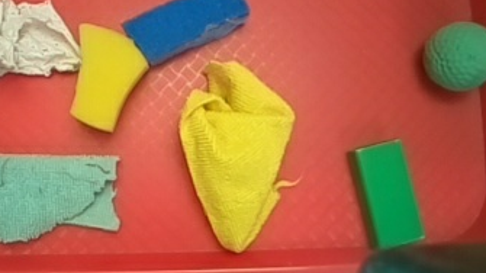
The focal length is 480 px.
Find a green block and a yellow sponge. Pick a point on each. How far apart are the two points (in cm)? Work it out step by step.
Green block: at (386, 193), depth ≈ 28.6 cm
Yellow sponge: at (106, 76), depth ≈ 27.6 cm
Gap in the image plane ≈ 18.1 cm
Depth gap = 28.6 − 27.6 = 1.0 cm
Distance = √(gap in the image plane² + depth gap²) = √(18.1² + 1.0²) = 18.1 cm
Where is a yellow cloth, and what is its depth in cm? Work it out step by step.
Pixel: (238, 151)
Edge pixels: (235, 61), (239, 251)
Size in pixels = √((239 − 235)² + (251 − 61)²) = 190 px
Real size ≈ 10.8 cm
Distance from the camera = focal length × real size ÷ size in pixels = 480 × 10.8 ÷ 190 = 27.3 cm
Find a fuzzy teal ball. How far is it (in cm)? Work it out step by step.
Pixel: (462, 54)
Edge pixels: (462, 22), (462, 92)
Size in pixels = 92 − 22 = 70 px
Real size ≈ 4.1 cm
Distance from the camera = focal length × real size ÷ size in pixels = 480 × 4.1 ÷ 70 = 28.1 cm
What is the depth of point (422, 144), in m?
0.299
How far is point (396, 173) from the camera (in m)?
0.287
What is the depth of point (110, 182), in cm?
29.3
